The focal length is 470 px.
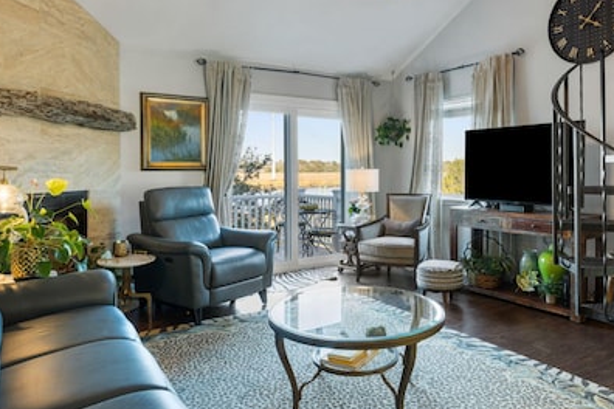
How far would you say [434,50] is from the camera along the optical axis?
207 inches

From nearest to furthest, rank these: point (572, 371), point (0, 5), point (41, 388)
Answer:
point (41, 388) < point (572, 371) < point (0, 5)

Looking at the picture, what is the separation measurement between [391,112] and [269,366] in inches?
156

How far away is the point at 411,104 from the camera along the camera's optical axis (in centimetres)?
561

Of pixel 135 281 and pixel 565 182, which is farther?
pixel 135 281

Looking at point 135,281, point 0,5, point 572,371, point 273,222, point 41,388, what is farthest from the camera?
point 273,222

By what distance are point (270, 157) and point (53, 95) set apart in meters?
2.23

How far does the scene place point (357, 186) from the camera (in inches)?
206

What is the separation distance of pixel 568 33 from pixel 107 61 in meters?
4.15

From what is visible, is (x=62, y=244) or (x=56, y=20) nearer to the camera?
(x=62, y=244)

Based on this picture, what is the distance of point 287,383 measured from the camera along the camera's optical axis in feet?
8.68

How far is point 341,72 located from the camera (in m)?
5.60

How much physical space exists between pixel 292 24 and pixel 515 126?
2420 mm

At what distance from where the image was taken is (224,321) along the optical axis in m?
3.68

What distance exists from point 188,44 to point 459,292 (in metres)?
3.59

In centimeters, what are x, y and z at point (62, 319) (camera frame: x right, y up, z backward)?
(-114, -53, -237)

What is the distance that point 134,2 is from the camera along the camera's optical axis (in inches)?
157

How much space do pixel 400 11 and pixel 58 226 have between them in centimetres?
372

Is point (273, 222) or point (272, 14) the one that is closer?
point (272, 14)

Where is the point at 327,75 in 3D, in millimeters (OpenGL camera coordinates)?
(267, 1580, -5543)

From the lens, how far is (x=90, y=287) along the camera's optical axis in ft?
8.57

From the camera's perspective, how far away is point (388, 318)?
234cm

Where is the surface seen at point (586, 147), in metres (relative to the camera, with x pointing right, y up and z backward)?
(2.42, 0.49, -3.78)
